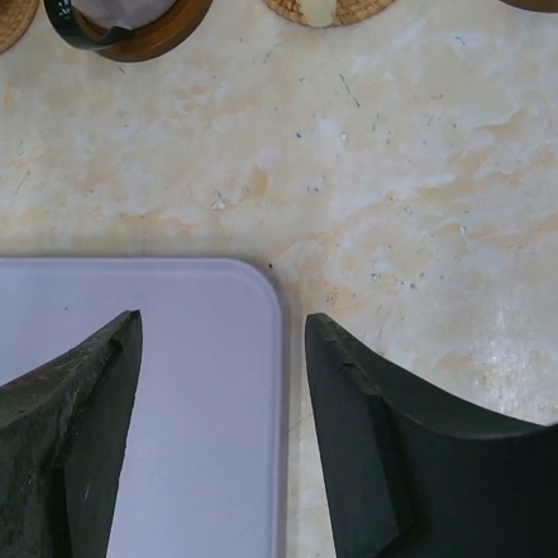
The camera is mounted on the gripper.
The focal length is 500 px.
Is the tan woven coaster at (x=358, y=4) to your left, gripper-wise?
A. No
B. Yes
A
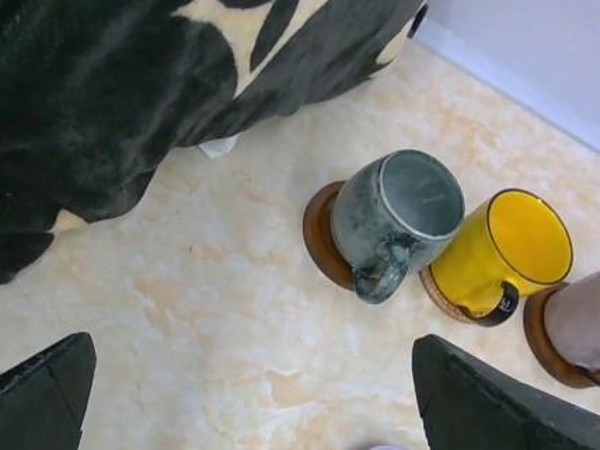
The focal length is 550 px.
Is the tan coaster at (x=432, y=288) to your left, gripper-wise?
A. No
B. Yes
A
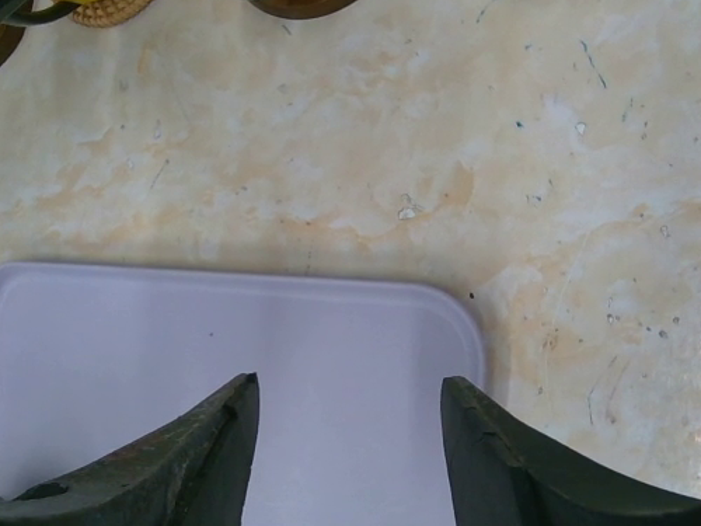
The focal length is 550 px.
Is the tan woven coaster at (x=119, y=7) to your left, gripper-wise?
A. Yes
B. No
A
